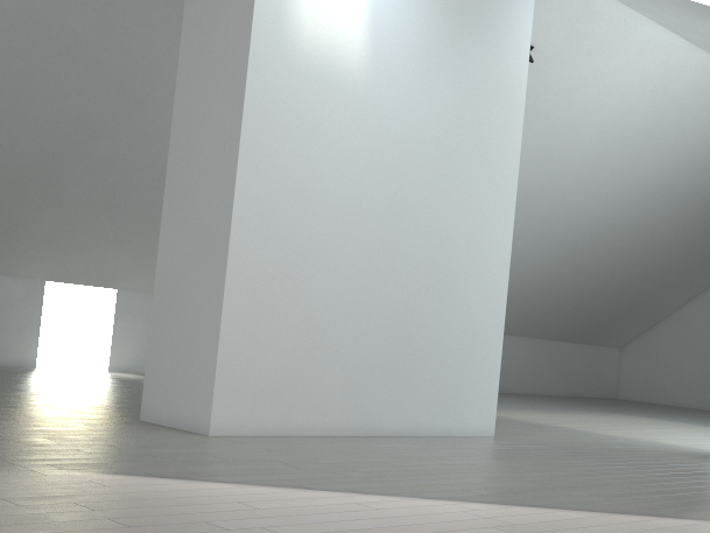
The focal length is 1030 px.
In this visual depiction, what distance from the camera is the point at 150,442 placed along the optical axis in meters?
5.25

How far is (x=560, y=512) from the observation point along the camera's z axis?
4225 mm

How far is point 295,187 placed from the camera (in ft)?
20.5

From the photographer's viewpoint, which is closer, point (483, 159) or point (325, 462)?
point (325, 462)

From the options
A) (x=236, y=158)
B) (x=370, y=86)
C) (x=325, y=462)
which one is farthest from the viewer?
(x=370, y=86)

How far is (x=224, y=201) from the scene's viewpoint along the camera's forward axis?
5.99 metres

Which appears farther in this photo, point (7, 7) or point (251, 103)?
point (7, 7)

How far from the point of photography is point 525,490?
481cm

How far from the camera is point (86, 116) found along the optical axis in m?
8.87

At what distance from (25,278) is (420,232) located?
5.12 m

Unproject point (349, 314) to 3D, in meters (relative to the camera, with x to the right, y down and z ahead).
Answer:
(-0.04, 0.31, 6.60)

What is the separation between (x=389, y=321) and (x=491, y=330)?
1105 mm

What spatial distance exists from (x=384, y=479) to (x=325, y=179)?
232cm

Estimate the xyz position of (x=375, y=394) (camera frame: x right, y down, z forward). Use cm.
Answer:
(14, 85, 679)

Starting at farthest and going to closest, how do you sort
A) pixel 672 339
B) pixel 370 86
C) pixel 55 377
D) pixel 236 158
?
pixel 672 339, pixel 55 377, pixel 370 86, pixel 236 158

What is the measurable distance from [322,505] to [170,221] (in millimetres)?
2950

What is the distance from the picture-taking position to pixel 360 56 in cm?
662

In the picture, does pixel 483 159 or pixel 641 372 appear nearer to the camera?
pixel 483 159

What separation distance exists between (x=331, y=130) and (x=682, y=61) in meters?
6.36

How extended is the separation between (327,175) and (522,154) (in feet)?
19.2

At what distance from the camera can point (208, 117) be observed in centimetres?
620

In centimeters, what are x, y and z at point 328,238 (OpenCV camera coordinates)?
(-17, -17, 646)

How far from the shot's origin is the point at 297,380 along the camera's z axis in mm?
6300
